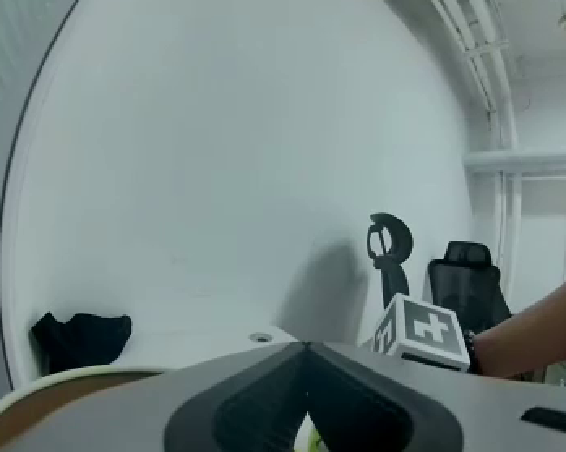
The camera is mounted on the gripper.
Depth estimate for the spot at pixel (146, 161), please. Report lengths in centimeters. 56.9 centimeters
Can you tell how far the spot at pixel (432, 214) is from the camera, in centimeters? 157.2 centimeters
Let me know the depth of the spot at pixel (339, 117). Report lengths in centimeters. 96.1 centimeters
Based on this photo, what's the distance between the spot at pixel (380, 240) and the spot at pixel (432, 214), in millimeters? 1045 millimeters
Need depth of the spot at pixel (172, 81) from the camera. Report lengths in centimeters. 58.4 centimeters
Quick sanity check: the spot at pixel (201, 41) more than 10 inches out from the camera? Yes
